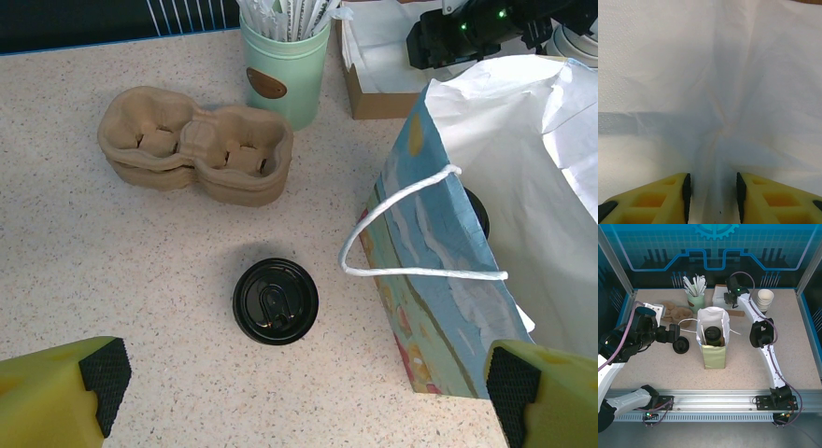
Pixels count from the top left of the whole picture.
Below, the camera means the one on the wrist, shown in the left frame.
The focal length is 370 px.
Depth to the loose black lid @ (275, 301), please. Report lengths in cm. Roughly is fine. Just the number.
39
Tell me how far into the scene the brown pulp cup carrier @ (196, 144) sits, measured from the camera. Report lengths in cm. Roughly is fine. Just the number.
41
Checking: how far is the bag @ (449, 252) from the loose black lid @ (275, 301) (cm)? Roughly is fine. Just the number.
21
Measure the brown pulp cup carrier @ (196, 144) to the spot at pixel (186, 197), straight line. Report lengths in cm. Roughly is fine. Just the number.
10
